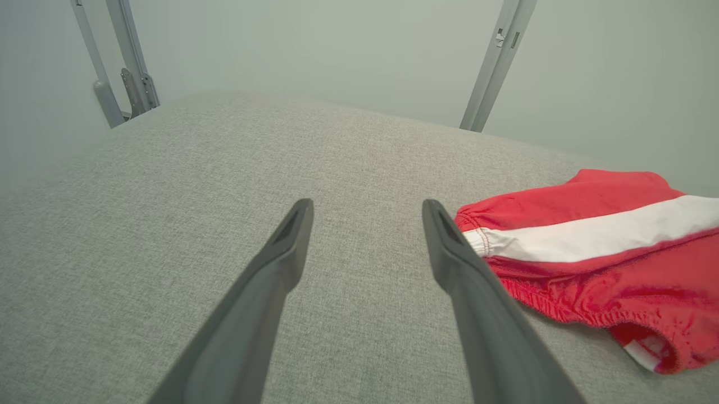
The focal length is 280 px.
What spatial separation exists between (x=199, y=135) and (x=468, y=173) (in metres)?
0.336

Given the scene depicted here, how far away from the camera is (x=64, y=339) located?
0.517ft

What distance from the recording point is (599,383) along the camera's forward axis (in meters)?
0.172

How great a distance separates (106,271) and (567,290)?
34.4cm

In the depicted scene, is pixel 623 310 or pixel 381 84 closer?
pixel 623 310

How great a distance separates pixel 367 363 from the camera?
0.559 ft

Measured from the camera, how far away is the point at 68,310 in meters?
0.169

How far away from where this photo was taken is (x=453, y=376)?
0.169 metres

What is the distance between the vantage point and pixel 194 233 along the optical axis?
22.3 cm

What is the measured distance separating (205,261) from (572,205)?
304 mm

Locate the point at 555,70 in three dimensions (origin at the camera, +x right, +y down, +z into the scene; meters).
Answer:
(0.476, -0.299, 0.659)

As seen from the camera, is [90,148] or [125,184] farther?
[90,148]

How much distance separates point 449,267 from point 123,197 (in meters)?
0.294

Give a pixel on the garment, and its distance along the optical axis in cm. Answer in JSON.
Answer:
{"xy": [607, 252], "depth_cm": 21.0}

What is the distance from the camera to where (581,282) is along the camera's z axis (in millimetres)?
210

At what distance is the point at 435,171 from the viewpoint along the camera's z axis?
32.8 centimetres

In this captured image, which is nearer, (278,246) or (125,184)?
(278,246)

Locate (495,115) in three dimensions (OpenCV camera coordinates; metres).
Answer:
(0.369, -0.211, 0.751)
